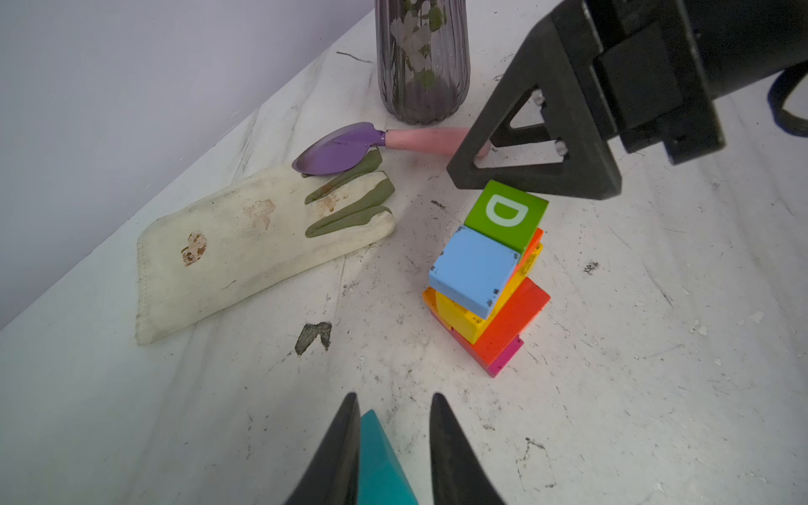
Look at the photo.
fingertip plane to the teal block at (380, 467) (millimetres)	28
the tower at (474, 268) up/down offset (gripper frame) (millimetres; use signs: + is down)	-24
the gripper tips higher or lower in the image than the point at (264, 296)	lower
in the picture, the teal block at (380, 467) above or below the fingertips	below
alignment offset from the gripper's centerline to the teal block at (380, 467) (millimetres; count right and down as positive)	(-8, 83)
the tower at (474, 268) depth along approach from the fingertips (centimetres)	5
